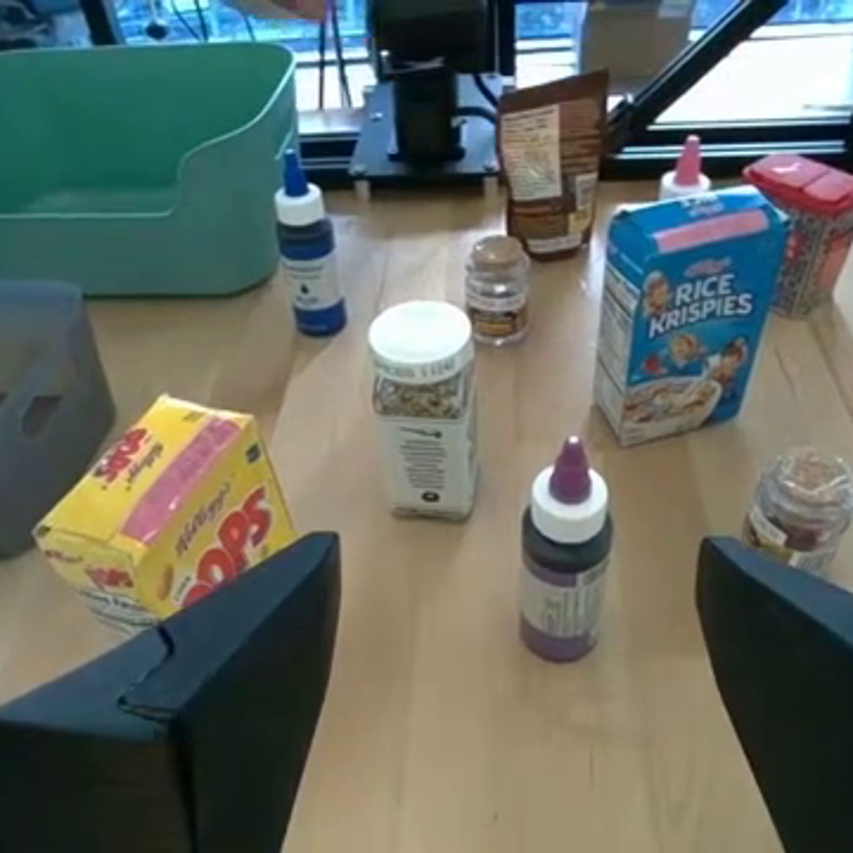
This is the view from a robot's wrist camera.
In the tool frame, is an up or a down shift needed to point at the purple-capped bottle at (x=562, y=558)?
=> down
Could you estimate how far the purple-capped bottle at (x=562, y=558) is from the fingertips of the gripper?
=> 182 mm
